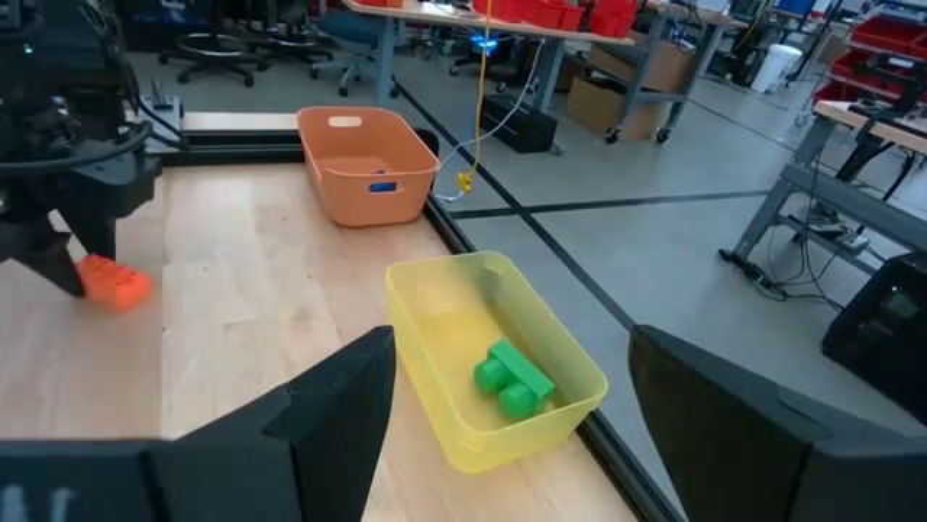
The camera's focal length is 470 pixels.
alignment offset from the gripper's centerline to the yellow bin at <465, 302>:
Left by 1.2 centimeters; down by 14.9 centimeters
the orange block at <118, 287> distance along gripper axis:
26.7 centimeters
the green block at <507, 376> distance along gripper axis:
24.1 centimeters
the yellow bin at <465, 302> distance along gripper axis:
33.9 centimeters
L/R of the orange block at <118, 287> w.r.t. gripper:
Left
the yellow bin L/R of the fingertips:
Left
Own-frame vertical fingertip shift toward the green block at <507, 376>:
Down
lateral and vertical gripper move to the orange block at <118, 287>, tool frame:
Left by 30.8 centimeters; down by 10.2 centimeters
